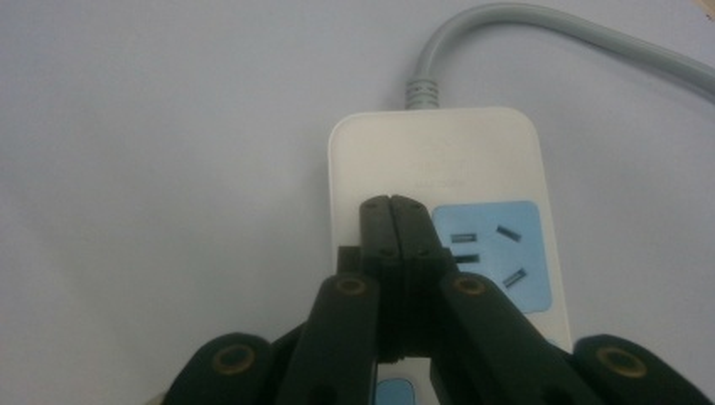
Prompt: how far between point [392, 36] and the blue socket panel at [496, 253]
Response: 105 millimeters

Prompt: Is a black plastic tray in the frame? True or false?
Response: False

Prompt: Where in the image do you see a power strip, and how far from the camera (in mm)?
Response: [447, 159], 121 millimeters

